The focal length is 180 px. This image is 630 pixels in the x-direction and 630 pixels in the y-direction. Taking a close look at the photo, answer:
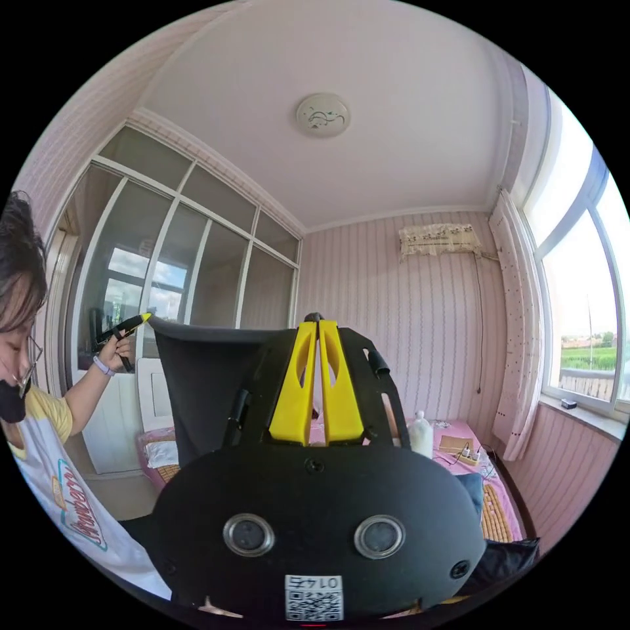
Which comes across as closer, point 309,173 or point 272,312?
point 309,173

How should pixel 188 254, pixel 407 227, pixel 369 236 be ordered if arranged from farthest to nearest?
pixel 369 236
pixel 407 227
pixel 188 254

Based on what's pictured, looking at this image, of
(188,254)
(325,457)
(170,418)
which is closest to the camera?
(325,457)

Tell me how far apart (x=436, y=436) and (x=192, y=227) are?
10.706 ft

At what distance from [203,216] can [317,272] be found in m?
1.832

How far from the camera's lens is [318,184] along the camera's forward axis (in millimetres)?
1993

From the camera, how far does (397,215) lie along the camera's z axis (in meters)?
2.349

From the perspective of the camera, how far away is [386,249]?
7.797 feet

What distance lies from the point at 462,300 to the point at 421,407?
1.424 metres

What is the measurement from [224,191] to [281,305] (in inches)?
69.75

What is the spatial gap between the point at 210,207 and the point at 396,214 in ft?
8.211

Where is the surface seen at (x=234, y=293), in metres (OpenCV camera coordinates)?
(-0.986, -0.336, 2.071)

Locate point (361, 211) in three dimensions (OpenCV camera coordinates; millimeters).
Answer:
(679, -1661, 2470)

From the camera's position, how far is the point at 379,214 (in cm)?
244.3

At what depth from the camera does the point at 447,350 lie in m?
1.876

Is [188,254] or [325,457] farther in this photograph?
[188,254]

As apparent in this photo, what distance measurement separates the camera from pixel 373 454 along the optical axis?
4.6cm

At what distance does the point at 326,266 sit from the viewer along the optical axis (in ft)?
9.249

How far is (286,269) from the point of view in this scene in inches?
111.99

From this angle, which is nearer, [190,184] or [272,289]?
[190,184]

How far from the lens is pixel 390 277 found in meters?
2.318

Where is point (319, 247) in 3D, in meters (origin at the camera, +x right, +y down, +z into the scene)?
(0.053, -1.226, 2.916)

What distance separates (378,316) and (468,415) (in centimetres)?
178.1
